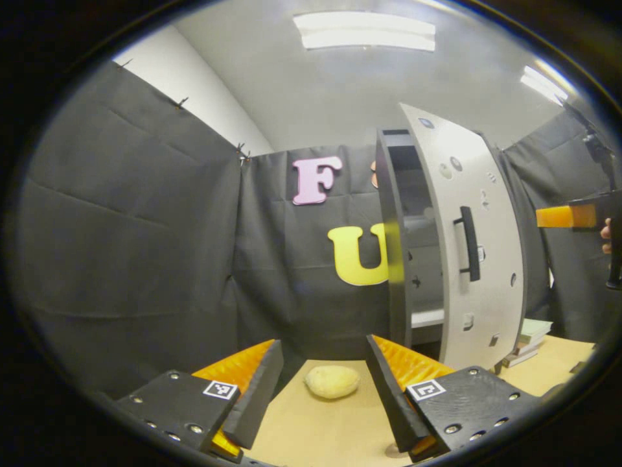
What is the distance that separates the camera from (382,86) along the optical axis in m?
1.668

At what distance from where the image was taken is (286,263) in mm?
1023

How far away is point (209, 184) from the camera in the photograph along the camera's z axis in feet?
3.262

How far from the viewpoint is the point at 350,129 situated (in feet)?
8.271

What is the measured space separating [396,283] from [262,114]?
2.756m

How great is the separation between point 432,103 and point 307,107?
1.569 meters

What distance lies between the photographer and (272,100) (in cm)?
203.2

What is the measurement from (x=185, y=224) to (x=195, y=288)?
1.076 feet

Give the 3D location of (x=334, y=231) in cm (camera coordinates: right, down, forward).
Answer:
(11.8, -0.9, 102.9)

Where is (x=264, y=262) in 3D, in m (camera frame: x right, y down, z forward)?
(-0.239, 0.167, 1.037)

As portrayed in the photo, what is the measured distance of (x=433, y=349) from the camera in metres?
0.596

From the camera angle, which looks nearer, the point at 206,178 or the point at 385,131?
the point at 385,131

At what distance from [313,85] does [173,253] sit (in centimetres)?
231.6

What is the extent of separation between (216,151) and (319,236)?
848 millimetres

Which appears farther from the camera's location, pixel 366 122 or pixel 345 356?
pixel 366 122

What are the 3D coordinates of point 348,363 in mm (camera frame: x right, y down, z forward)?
(175, 736, 834)

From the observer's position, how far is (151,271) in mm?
603

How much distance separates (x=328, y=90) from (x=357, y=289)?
2.359m

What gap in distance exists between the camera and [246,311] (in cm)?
97.8

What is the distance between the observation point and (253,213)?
1149mm

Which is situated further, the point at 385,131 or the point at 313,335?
the point at 313,335

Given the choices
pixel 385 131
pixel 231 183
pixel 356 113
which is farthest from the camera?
pixel 356 113

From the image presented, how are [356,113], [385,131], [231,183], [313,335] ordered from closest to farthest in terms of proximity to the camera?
[385,131]
[313,335]
[231,183]
[356,113]
